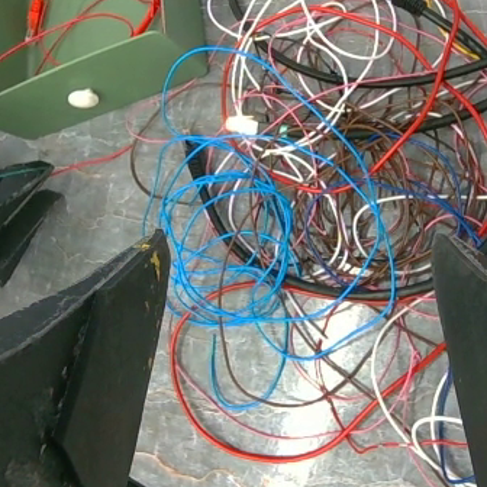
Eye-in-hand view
[request] How far from the camera would you say the green box at pixel column 109, row 61 is?
[reply] 16 inches
[request] Could you tell me how far to the left or right the green box at pixel column 109, row 61 is from the fingers?
[reply] Left 5 inches
